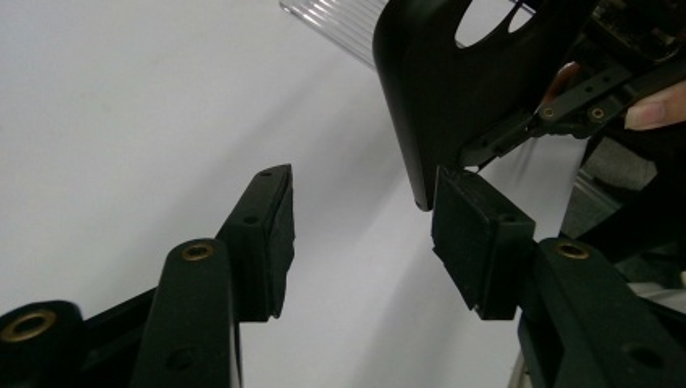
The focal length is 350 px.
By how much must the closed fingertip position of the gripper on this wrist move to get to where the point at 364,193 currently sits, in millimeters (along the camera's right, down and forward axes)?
(8, -8, 170)

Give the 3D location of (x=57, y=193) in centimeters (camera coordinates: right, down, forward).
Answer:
(-18.5, -0.1, 22.5)

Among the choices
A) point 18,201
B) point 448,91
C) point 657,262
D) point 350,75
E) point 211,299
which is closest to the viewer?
point 211,299

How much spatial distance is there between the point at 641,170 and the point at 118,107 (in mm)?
1724

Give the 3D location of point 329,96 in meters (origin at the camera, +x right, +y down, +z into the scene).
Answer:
(-0.012, -0.088, 0.313)

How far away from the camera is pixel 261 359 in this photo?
0.714 ft

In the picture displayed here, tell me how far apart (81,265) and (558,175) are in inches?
15.92

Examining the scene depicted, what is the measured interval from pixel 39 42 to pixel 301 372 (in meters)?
0.308

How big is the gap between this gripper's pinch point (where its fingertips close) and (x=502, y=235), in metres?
0.045

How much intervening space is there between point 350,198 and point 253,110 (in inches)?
4.22

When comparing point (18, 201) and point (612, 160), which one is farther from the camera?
point (612, 160)

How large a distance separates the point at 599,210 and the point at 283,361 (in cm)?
136.9

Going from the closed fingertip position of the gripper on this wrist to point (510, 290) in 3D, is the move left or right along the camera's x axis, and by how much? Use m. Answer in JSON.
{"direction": "right", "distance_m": 0.029}

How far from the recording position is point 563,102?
17.8 cm

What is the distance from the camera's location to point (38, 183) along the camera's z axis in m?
0.225

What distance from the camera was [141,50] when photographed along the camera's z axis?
283mm

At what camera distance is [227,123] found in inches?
10.90

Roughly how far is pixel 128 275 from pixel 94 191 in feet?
0.207

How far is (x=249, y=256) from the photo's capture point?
0.261 ft

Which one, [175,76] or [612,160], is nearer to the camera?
[175,76]

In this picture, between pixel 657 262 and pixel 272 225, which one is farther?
pixel 657 262

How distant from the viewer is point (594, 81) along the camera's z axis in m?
0.176

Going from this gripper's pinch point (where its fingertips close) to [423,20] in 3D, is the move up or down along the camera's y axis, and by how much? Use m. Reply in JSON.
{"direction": "up", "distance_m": 0.058}

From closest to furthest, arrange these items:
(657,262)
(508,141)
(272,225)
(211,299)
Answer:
(211,299) < (272,225) < (508,141) < (657,262)

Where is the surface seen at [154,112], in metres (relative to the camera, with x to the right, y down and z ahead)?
(-0.143, -0.062, 0.265)

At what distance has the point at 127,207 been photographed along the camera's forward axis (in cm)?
23.3

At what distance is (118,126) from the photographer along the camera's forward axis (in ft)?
0.832
